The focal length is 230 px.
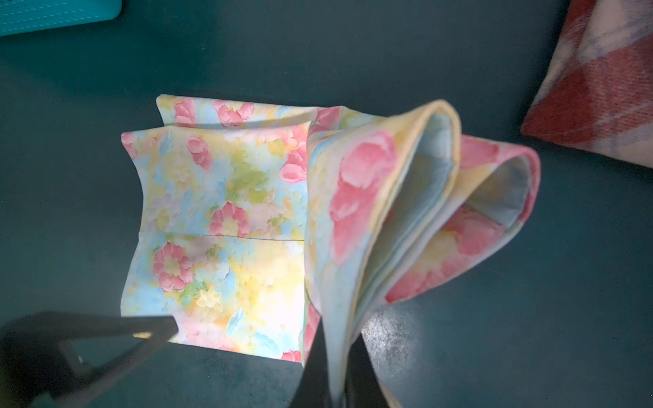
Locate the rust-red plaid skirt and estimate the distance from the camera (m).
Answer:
[600,81], 0.153 m

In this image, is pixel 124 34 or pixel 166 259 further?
pixel 124 34

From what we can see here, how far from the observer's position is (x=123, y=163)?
28.0cm

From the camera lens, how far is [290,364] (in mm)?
240

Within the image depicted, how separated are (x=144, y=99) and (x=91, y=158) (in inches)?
4.19

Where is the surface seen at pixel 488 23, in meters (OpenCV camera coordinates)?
(0.132, -0.141, 0.196)

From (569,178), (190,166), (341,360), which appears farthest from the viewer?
(190,166)

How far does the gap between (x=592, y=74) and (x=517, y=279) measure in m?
0.151

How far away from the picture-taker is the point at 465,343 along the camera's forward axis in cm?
20.5

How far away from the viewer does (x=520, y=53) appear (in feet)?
0.627

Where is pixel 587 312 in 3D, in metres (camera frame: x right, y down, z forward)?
(0.206, 0.088, 0.186)

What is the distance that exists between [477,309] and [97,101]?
479 mm

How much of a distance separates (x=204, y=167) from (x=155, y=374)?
0.250 metres

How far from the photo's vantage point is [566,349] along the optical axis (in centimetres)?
19.0

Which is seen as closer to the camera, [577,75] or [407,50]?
[577,75]

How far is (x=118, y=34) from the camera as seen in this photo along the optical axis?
10.90 inches

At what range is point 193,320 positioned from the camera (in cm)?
23.2

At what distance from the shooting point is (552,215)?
0.189 meters
